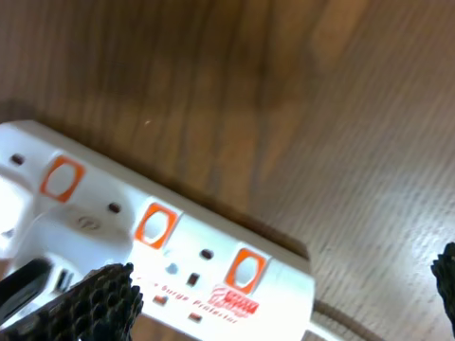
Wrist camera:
- If the end effector travels 10 cm straight along where it's pointed, does it stop short of the white adapter? True or false?
- False.
- What's the left-right separation from the fingertips to the white adapter? Use a full sentence.
- I need to move sideways to line up with the white adapter, and the move is 9.7 cm left.
